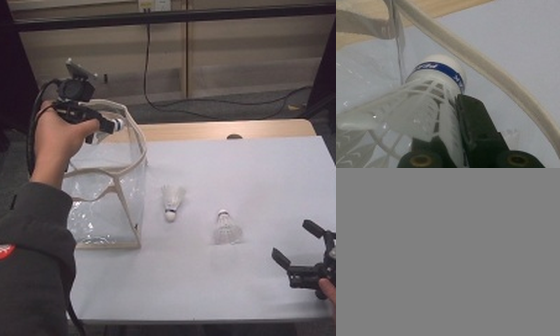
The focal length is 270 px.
Query: If I'm looking through this camera, how far away is the surface at (375,78), in metres? A rough figure will do.
Result: 0.36 meters
Query: Check: the surface at (495,167) nearer than 0.03 meters to camera?
Result: No
Query: Figure out whether the surface at (367,68) or the surface at (512,153) is nearer the camera.
Result: The surface at (512,153)
Query: In this image, which is closer: the surface at (559,15) or the surface at (527,101)?
Result: The surface at (527,101)
Query: Estimate the real-world distance between the surface at (498,111) and the surface at (512,153). [metres] A rough figure will do.
Result: 0.31 meters
Query: Along the viewing direction, how far away is the surface at (498,111), in metres? A rough figure will do.
Result: 0.38 meters
